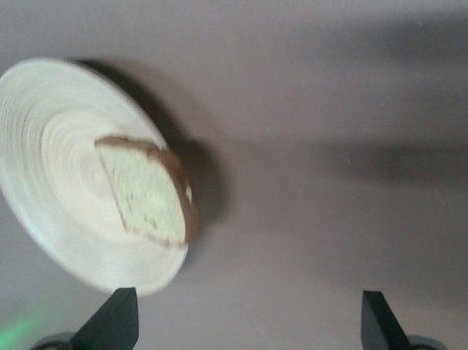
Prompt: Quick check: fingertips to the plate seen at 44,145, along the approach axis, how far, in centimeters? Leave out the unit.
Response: 32.4

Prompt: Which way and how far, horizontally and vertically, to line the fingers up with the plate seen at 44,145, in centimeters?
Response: 28.1 left; 4.3 up

